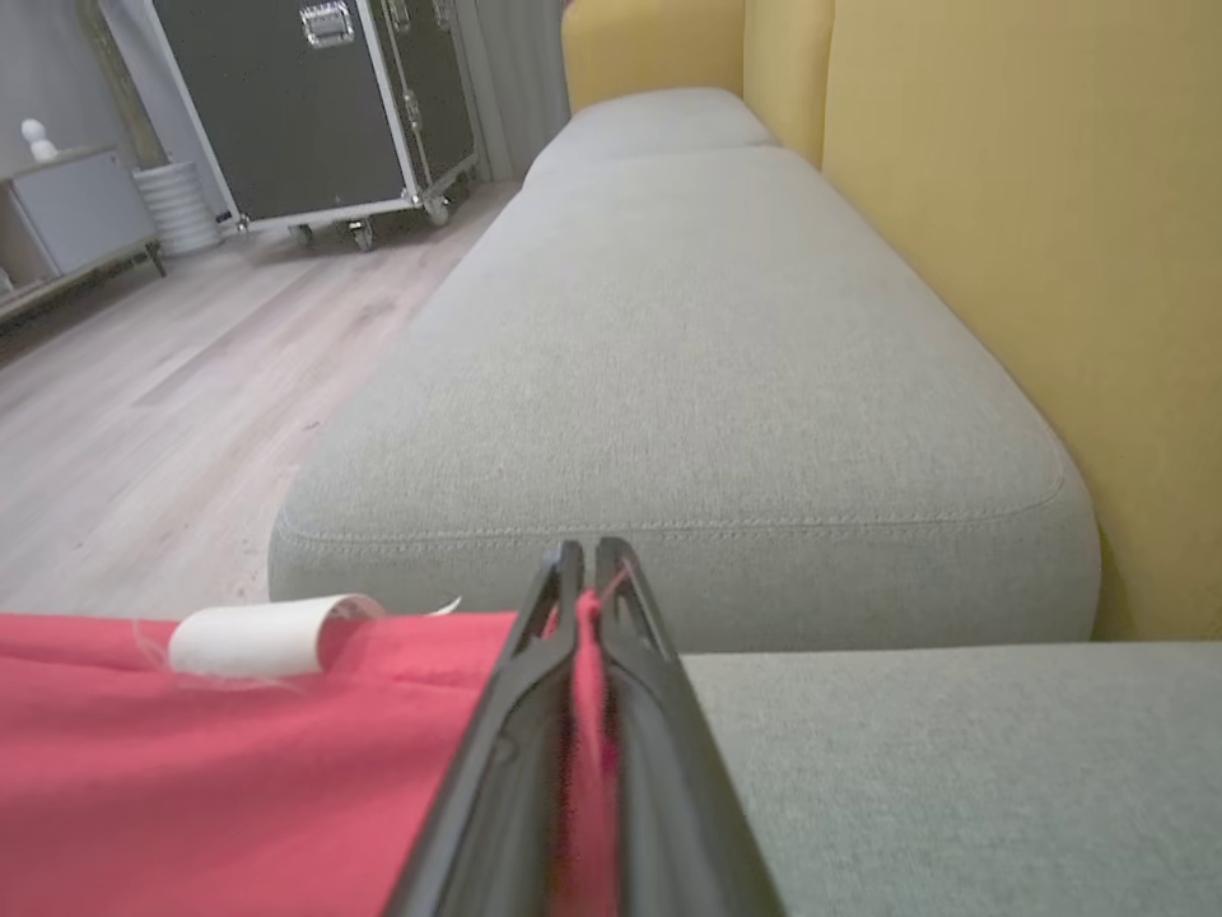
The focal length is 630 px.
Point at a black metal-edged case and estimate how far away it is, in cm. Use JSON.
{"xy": [322, 93], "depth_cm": 201.5}
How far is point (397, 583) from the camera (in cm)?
40.1
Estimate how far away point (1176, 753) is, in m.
0.201
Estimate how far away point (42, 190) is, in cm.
198.8
